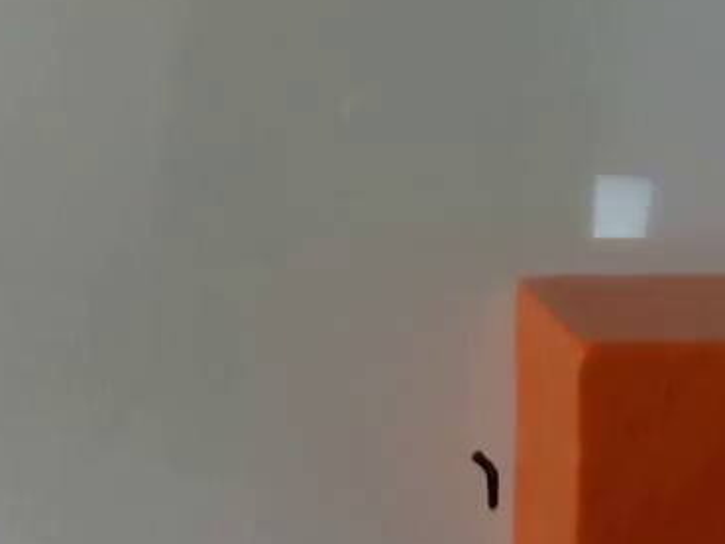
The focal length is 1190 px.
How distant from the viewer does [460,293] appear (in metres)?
0.178

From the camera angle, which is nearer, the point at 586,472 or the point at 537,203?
the point at 586,472

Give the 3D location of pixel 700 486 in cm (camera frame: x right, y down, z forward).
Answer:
(3.5, 2.2, 12.4)

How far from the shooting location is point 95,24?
177 millimetres

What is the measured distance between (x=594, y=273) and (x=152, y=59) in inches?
2.82

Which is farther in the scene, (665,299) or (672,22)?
(672,22)

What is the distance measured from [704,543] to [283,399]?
74mm

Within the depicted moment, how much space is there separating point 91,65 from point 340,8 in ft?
0.122

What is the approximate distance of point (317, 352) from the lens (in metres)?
0.179

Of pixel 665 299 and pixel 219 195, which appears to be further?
pixel 219 195

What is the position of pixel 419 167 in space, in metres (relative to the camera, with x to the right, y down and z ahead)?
(0.008, -0.015, 0.177)

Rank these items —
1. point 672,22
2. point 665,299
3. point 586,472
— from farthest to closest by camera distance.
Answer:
point 672,22, point 665,299, point 586,472

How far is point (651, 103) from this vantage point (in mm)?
175

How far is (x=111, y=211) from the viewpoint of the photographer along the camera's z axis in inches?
7.04

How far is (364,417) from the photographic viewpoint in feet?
0.590

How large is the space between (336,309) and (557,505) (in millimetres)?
54

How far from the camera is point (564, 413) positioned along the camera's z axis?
13.2 centimetres

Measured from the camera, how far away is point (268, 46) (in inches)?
6.95

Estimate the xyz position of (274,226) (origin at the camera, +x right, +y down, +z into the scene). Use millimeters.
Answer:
(-13, -7, 178)

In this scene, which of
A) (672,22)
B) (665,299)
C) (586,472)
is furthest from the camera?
(672,22)

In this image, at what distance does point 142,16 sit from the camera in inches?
6.97

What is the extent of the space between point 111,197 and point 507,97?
0.060m

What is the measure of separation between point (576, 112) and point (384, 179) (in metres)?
0.029
